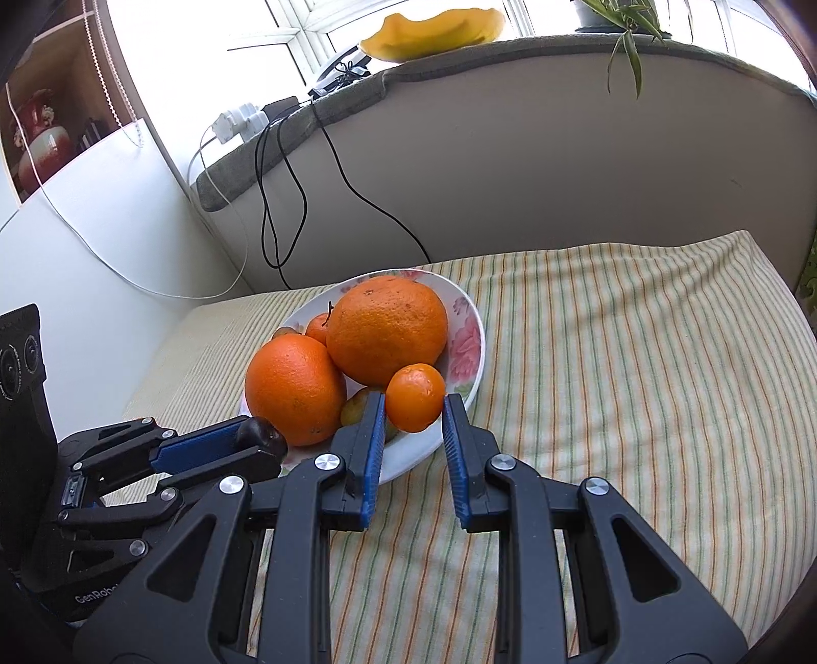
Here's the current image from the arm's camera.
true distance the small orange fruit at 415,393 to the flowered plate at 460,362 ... 6.7 cm
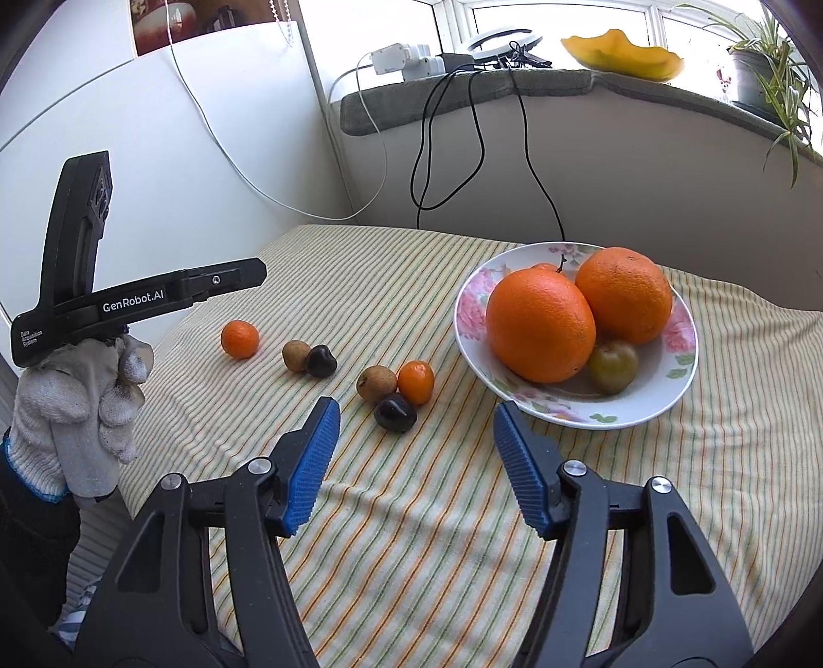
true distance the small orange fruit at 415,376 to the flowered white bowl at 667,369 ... 16.6 cm
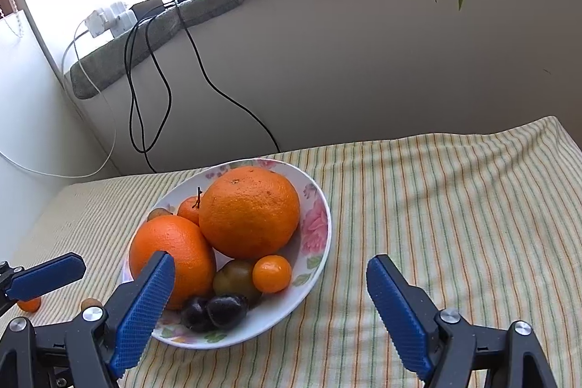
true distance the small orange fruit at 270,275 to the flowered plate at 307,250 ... 3.5 cm
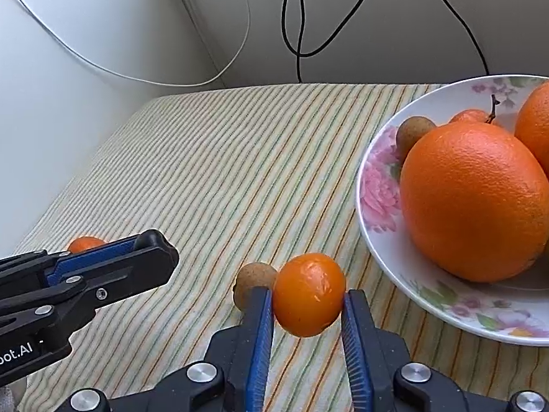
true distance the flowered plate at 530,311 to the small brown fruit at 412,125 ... 11.1 cm
